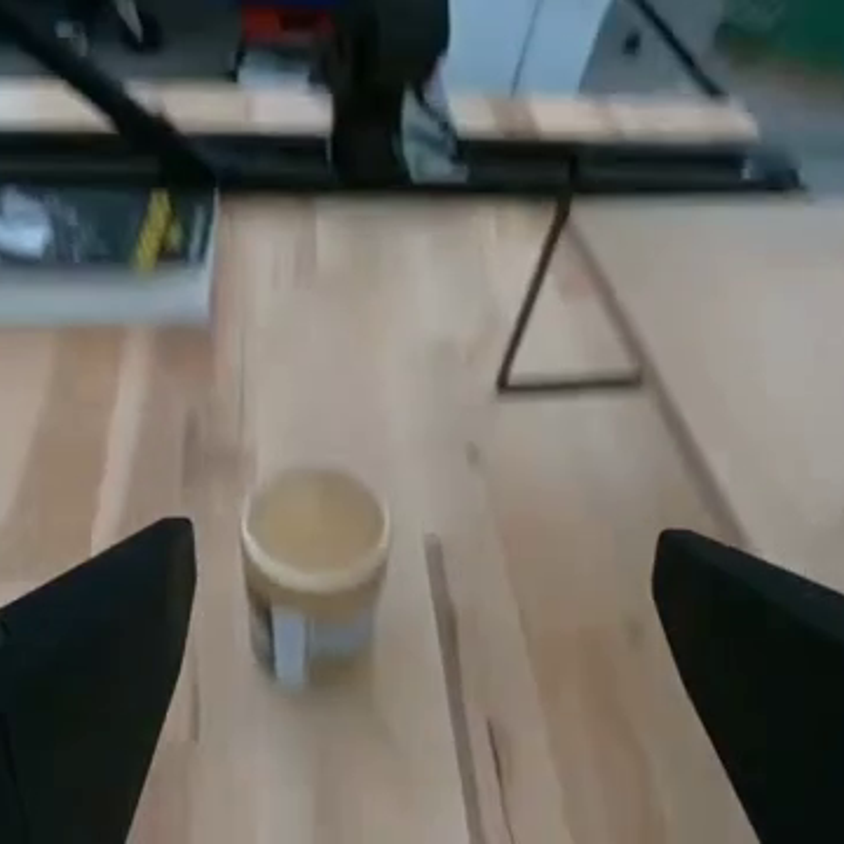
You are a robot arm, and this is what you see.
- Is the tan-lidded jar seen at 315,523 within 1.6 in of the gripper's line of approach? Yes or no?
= No
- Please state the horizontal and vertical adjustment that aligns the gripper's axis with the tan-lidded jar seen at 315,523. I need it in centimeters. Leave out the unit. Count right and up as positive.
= [-2.8, -8.1]
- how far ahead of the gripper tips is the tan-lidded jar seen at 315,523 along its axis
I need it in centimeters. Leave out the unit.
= 16.7
